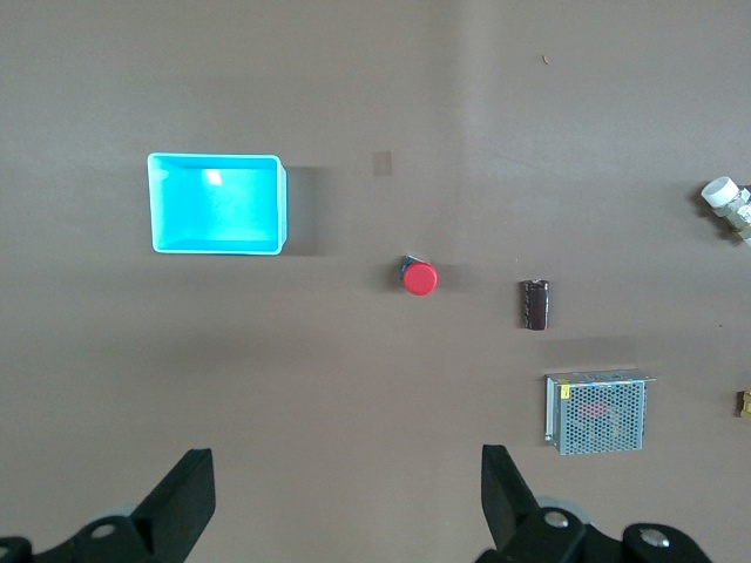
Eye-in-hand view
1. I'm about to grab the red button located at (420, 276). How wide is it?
38 millimetres, roughly.
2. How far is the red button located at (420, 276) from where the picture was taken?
513 millimetres from the camera.
